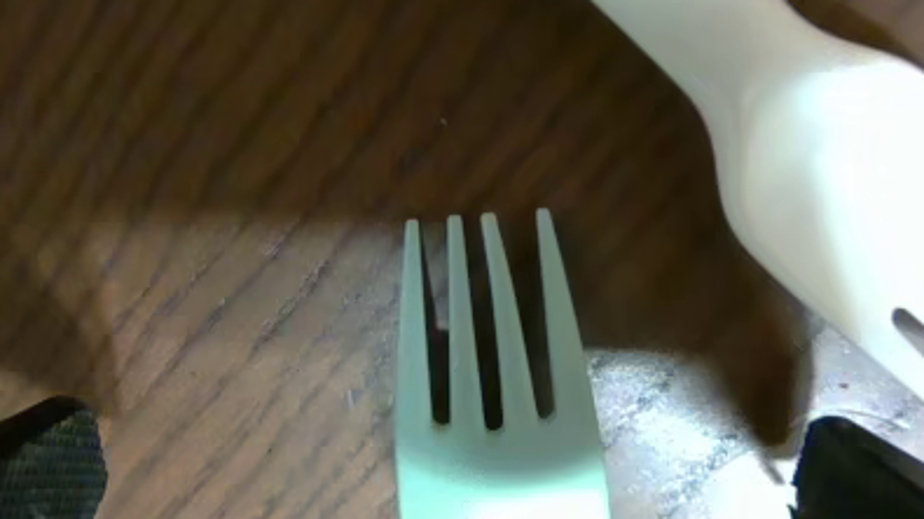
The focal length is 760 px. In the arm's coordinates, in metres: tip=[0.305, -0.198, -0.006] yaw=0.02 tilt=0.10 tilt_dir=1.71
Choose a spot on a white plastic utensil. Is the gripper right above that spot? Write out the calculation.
White plastic utensil: at (873, 192)
Spot straight below the gripper: (440, 469)
Error right in the picture: about 0.049 m
Error up in the picture: about 0.036 m
Picture right, in the arm's axes = (cos(yaw), sin(yaw)) = (cos(0.02), sin(0.02)) = (1.000, 0.020)
Picture up, in the arm's axes = (-sin(yaw), cos(yaw)) = (-0.020, 1.000)
Move = error right * picture right + error up * picture up = 0.049 * (1.000, 0.020) + 0.036 * (-0.020, 1.000) = (0.048, 0.037) m
Goal = tip + move = (0.305, -0.198) + (0.048, 0.037) = (0.353, -0.161) m
Length of the move = sqrt(0.048^2 + 0.037^2) = 0.061 m
Lined up (within 0.02 m)? 0.061 >= 0.02, so no
